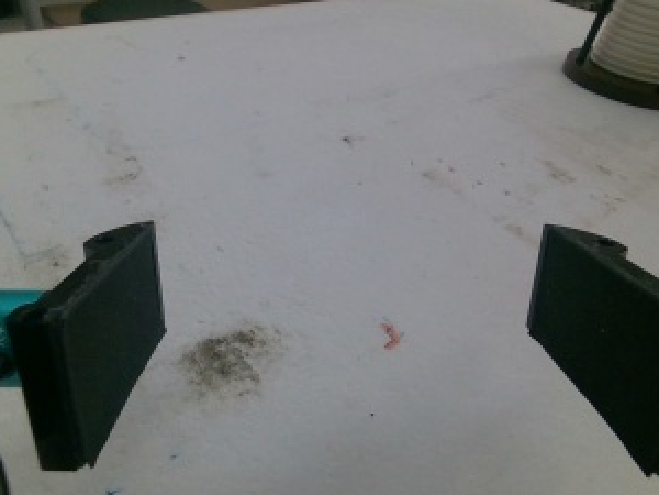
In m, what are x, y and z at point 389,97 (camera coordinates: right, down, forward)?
(0.040, -0.100, 0.322)

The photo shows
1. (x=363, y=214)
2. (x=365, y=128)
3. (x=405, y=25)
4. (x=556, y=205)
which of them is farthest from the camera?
(x=405, y=25)

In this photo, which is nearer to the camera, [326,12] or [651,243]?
[651,243]

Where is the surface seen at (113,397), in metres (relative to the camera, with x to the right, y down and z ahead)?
(-0.036, 0.025, 0.077)

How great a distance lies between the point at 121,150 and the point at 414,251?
0.499 feet

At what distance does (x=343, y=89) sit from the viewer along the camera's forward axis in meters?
0.325

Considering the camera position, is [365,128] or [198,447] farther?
[365,128]

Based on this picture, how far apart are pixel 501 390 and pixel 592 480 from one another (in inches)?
1.26

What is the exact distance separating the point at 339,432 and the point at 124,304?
0.255 feet

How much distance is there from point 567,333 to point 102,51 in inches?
13.89

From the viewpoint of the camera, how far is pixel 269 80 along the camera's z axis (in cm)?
32.4

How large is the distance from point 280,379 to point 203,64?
263 millimetres

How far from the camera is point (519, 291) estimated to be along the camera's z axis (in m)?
0.189

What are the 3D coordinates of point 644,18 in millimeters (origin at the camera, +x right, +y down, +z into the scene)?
(225, -164, 351)

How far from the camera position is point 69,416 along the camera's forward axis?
6.5 cm

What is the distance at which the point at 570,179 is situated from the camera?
265mm

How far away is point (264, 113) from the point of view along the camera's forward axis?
284 millimetres

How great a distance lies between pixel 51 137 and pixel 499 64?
343 millimetres

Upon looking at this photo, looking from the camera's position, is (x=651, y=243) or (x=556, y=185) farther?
(x=556, y=185)

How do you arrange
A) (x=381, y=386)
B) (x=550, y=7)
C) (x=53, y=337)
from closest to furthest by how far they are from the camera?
(x=53, y=337)
(x=381, y=386)
(x=550, y=7)

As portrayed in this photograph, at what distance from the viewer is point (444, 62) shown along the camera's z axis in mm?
394

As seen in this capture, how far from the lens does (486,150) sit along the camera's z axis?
0.916 ft

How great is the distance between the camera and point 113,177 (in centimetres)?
21.5
